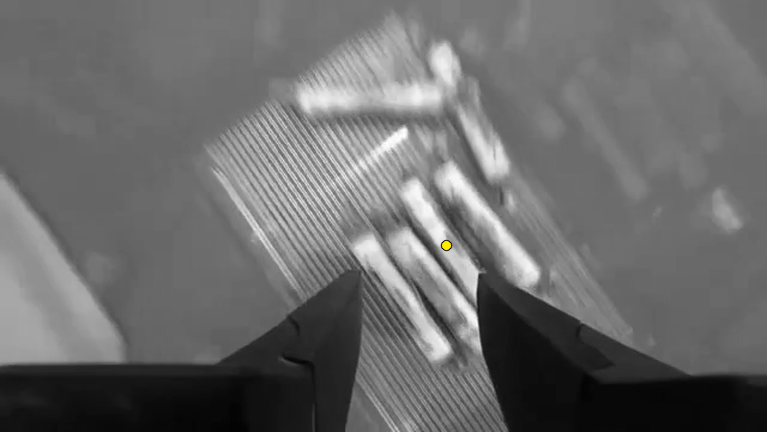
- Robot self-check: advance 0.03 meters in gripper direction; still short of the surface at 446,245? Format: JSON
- {"value": true}
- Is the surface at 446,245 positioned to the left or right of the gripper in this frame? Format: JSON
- {"value": "right"}
